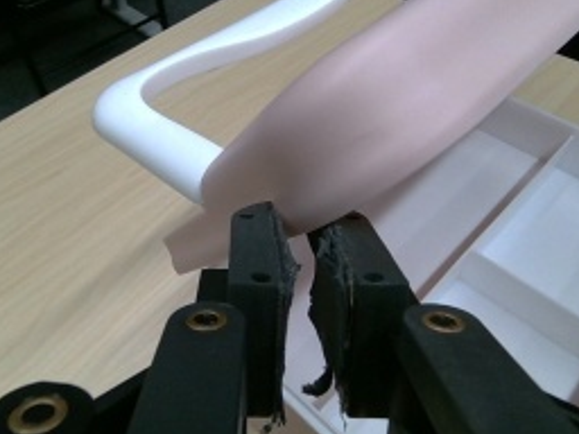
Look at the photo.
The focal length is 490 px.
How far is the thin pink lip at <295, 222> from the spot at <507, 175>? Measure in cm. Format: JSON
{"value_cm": 21.4}

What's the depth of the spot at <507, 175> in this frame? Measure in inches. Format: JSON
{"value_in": 11.4}

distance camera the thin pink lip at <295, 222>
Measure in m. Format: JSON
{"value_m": 0.117}

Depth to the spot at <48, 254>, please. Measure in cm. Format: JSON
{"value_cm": 38.3}

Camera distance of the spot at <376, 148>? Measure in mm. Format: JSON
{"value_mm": 97}

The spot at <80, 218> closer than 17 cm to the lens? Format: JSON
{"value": false}

